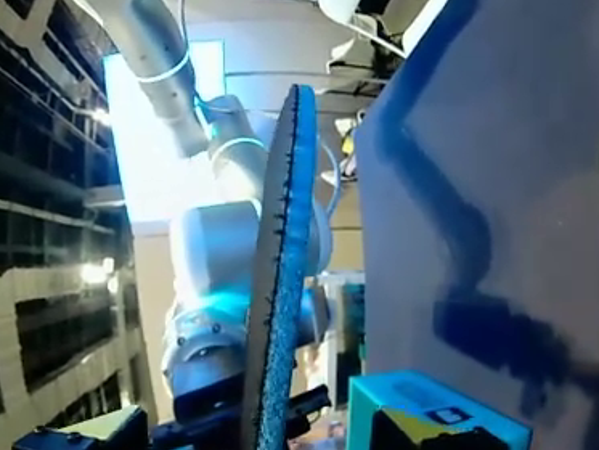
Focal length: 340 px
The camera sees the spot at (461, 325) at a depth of 49 cm.
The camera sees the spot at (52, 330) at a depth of 369 cm.
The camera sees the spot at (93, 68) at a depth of 462 cm.
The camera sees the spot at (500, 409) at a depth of 36 cm.
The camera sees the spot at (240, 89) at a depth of 215 cm.
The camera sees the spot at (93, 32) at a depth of 426 cm.
